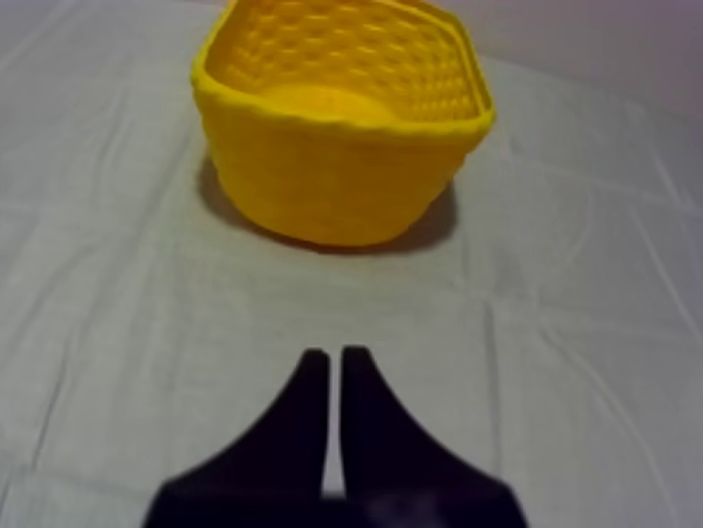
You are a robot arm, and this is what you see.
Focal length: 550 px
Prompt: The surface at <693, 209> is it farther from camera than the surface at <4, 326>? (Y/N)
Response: Y

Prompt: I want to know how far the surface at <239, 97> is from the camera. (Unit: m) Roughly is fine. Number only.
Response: 0.26

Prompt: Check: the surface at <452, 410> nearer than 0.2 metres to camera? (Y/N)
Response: N

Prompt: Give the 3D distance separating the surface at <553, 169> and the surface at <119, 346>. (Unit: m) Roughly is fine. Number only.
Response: 0.37

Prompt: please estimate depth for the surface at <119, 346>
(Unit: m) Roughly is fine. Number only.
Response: 0.27

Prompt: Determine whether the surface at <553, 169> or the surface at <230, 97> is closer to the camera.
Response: surface at <230, 97>

